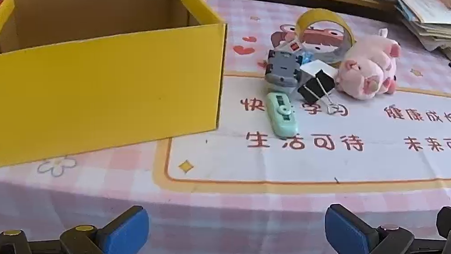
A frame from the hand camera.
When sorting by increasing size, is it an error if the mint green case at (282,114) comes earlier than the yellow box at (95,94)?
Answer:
No.
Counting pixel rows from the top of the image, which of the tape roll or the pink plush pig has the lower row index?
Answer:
The tape roll.
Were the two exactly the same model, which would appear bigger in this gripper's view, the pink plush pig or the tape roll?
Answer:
The pink plush pig.
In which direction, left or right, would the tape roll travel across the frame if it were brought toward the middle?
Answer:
Left.
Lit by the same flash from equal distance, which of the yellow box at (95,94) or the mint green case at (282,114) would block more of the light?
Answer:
The yellow box.
